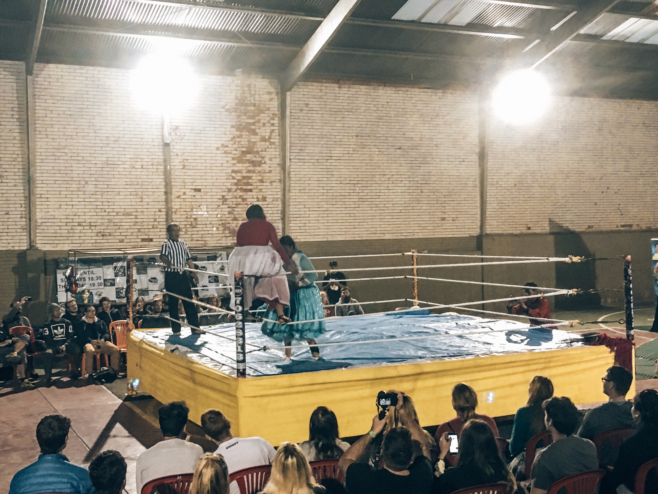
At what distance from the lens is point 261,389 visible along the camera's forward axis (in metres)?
4.59

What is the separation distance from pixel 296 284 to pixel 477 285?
942 cm

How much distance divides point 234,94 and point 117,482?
10365 millimetres

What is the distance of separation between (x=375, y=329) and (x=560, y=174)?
9.86m

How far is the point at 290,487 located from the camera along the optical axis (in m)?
2.51

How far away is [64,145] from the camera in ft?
35.9

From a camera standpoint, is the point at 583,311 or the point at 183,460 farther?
the point at 583,311

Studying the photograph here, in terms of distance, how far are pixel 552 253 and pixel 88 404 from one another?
11.8 m

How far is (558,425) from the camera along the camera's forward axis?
3.07 m

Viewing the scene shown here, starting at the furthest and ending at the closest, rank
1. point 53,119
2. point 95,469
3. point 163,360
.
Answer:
1. point 53,119
2. point 163,360
3. point 95,469

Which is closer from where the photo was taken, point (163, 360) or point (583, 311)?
point (163, 360)

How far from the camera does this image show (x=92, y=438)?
214 inches

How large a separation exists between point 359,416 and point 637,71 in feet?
44.4

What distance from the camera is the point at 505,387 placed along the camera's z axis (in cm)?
548

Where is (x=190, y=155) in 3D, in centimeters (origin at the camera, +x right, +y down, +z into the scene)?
(-281, -184, 1178)

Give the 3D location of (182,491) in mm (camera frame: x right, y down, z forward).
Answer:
(-726, 1214, 2893)

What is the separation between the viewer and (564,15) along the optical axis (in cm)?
1225

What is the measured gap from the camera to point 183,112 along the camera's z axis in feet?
38.5

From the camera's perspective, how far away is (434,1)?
36.8 feet

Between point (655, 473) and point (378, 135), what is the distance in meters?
11.0

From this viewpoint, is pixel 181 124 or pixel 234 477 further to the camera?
pixel 181 124

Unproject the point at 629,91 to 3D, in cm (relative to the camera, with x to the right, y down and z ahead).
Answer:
(796, -412, 1544)

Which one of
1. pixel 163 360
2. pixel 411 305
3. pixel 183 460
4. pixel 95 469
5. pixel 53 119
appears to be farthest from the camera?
pixel 411 305
